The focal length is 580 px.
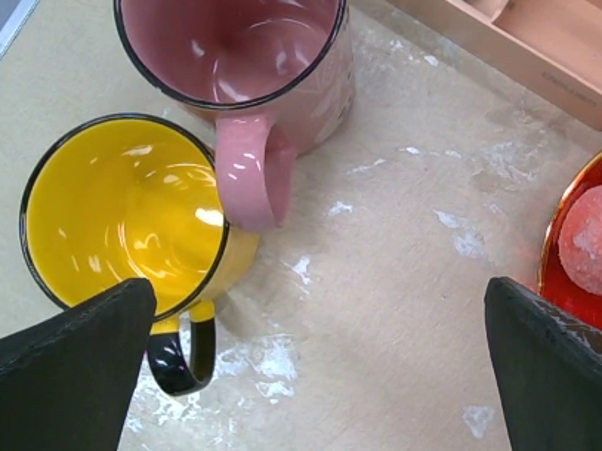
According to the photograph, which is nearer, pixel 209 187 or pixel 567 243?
pixel 567 243

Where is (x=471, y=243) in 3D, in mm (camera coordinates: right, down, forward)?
(93, 10, 308)

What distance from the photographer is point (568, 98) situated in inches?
11.39

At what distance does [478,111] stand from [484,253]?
7.9cm

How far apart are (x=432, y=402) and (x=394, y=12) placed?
21.7cm

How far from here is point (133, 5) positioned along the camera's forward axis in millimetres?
219

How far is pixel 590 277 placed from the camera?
0.271 meters

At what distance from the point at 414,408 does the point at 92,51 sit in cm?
27.3

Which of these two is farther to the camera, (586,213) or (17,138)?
(17,138)

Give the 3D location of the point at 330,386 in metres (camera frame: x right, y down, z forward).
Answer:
(0.016, 0.086, 0.313)

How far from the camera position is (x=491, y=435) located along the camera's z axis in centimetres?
30.2

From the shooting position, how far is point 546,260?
0.915ft

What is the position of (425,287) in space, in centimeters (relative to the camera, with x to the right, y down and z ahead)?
(6.8, 3.3, 31.0)

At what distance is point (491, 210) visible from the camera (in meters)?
0.308

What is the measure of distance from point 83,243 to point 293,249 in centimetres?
10.6

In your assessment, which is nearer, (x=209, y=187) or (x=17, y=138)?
(x=209, y=187)

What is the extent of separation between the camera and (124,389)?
13.4 cm

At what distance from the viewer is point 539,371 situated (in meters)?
0.106

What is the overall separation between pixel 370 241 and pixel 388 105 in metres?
0.077

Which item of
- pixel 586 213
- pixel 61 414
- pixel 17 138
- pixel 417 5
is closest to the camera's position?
pixel 61 414

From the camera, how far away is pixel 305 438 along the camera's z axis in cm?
31.3

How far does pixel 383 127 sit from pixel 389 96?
18 millimetres

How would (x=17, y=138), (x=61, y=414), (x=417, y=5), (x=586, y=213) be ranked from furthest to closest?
1. (x=17, y=138)
2. (x=417, y=5)
3. (x=586, y=213)
4. (x=61, y=414)
